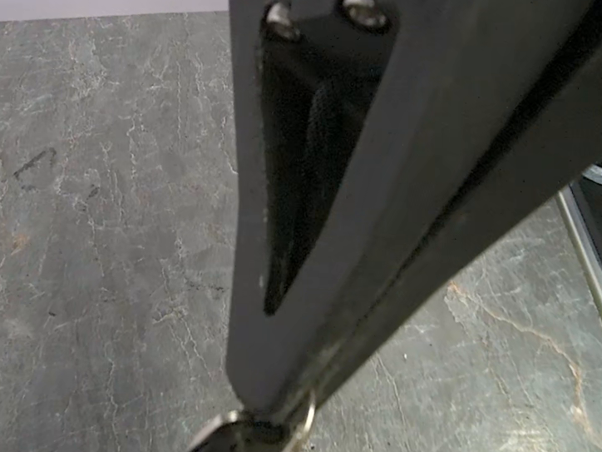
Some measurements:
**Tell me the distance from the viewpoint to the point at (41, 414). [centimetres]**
32.0 centimeters.

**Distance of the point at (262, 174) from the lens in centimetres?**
10.2 centimeters.

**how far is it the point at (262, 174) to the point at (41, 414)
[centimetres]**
28.7 centimeters.

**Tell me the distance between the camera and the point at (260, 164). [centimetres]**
10.2 centimeters.

